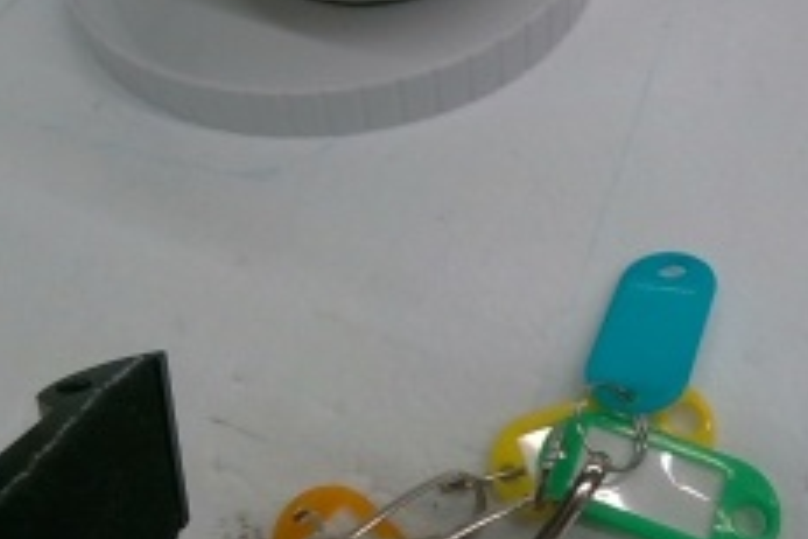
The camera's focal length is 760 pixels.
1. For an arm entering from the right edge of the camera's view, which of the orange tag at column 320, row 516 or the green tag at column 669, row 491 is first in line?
the green tag
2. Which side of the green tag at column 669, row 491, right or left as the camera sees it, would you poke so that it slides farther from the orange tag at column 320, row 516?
left
